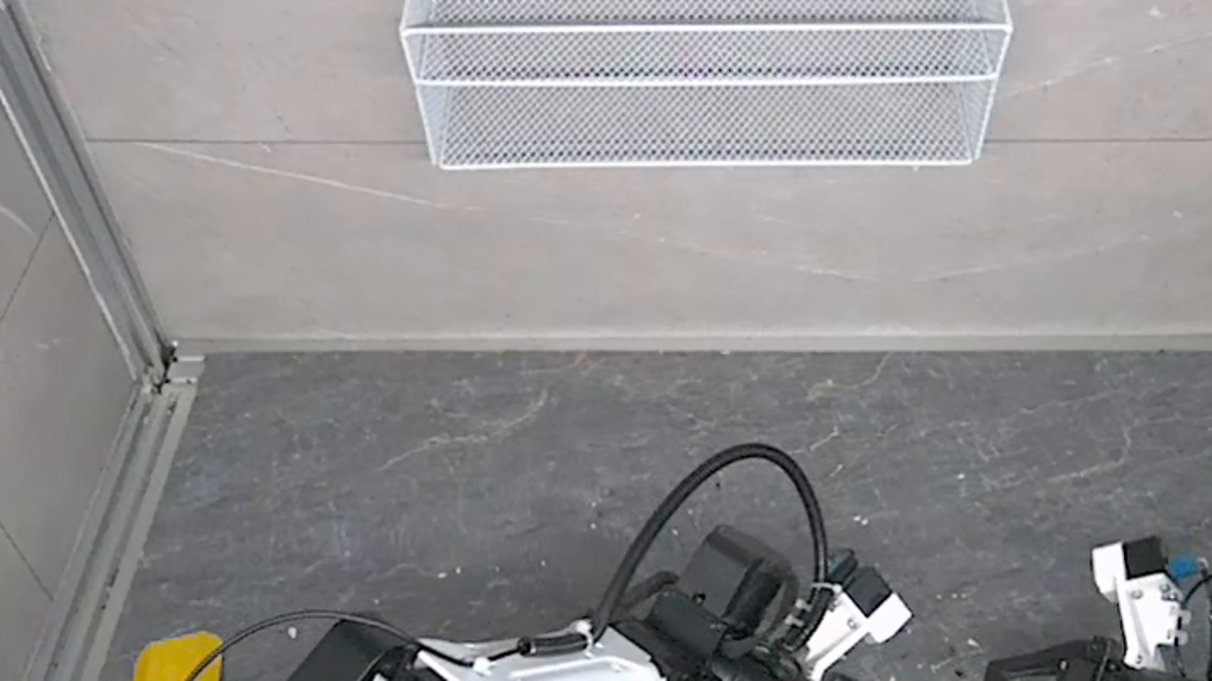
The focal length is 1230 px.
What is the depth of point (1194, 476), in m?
1.14
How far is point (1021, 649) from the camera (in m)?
1.02
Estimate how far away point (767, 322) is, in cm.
126.1
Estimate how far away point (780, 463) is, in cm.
82.2
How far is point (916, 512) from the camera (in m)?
1.10
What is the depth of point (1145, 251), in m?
1.19
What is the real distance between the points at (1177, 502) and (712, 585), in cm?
55.3
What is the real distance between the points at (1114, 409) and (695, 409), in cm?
40.3
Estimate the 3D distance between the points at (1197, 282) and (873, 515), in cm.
41.7
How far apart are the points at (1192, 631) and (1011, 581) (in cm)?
15.1
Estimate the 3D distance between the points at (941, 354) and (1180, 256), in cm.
24.3
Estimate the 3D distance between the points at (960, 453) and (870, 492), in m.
0.10
